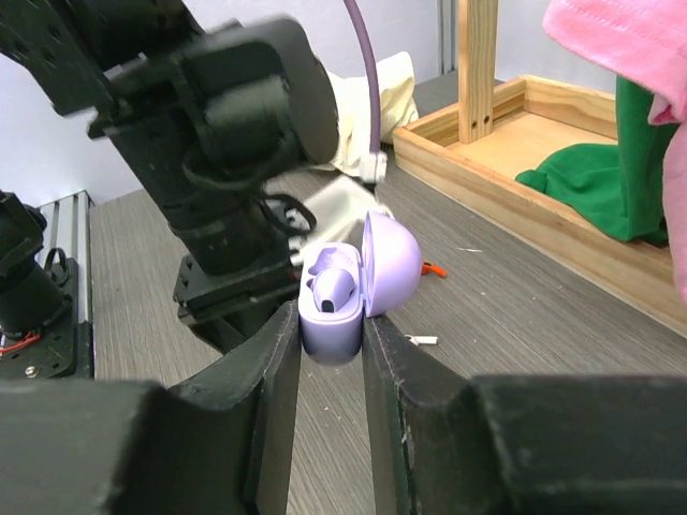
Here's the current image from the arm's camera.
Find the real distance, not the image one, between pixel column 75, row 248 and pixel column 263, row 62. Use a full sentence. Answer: The straight-line distance between pixel column 75, row 248 and pixel column 263, row 62 is 50.1 centimeters.
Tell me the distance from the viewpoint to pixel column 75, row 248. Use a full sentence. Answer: The image puts pixel column 75, row 248 at a depth of 55.8 centimeters.
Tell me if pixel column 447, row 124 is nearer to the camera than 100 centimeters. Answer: yes
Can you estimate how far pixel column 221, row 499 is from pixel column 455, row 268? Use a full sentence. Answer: A straight line from pixel column 455, row 268 to pixel column 221, row 499 would be 37.2 centimeters long.
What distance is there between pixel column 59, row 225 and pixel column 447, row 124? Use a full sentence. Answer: A string stretched from pixel column 59, row 225 to pixel column 447, row 124 would measure 57.2 centimeters.
